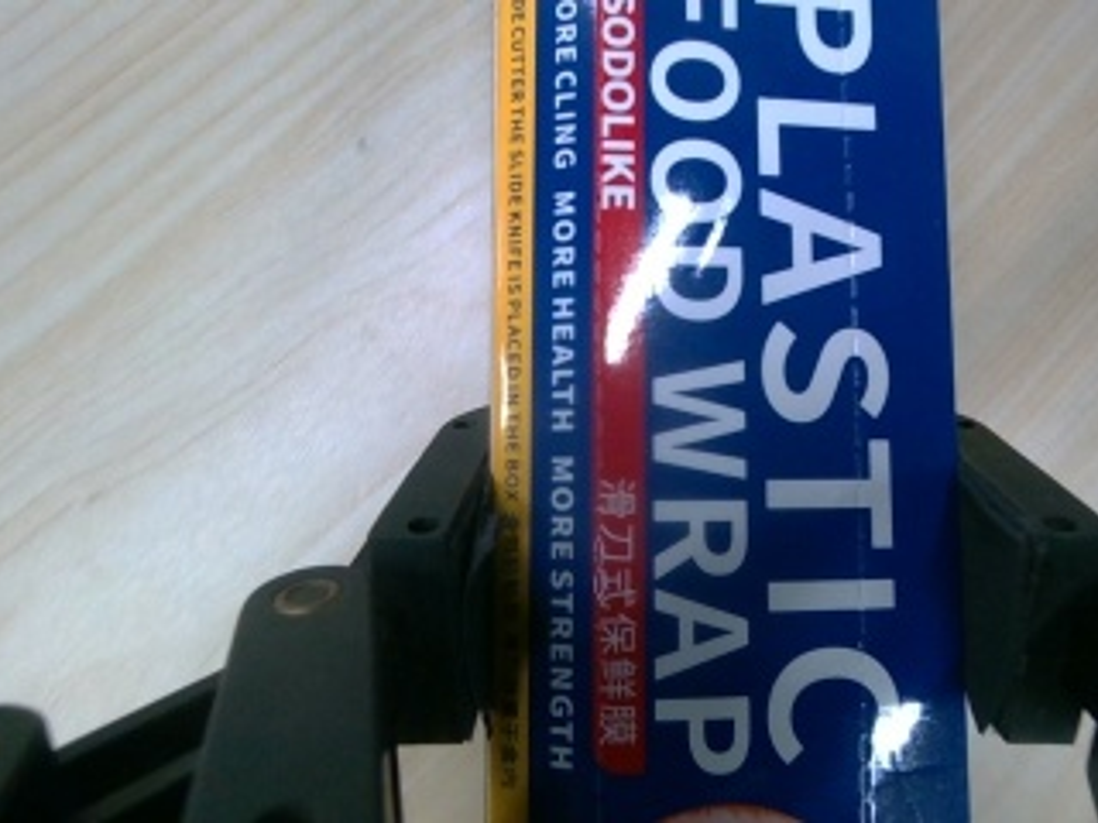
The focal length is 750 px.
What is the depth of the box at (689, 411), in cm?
8.7
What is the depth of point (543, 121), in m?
0.09
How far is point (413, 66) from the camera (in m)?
0.14
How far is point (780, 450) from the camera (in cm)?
8.5
